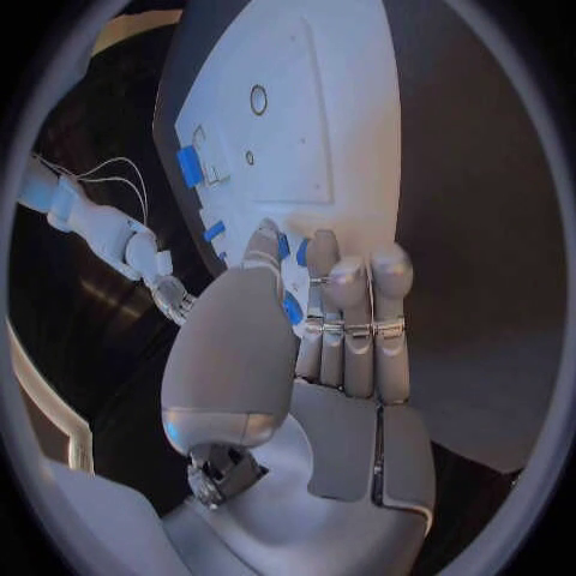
How much distance lies between the spot at 304,204 and the spot at 343,154, point to point? (Unit: cm)
5.3

What distance separates the spot at 343,154 from the camera? (Unit: cm)
9.7

Compute the norm of the vector from the spot at 168,267 to the spot at 346,118. (Unit: cm)
40.2

I'd like the distance from the camera to the spot at 423,313. (Unit: cm)
11.6

